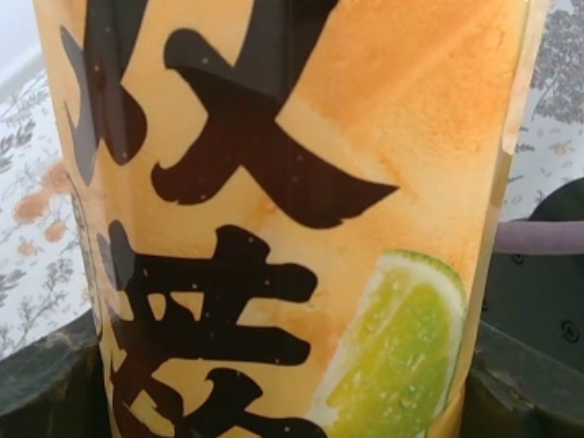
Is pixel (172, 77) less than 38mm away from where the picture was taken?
no

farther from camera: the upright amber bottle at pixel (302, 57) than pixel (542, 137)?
no

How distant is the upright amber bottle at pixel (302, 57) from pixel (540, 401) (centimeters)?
5.4cm

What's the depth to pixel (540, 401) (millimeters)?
83mm

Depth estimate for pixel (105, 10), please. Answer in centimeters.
6.3cm

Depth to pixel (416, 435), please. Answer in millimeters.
91mm

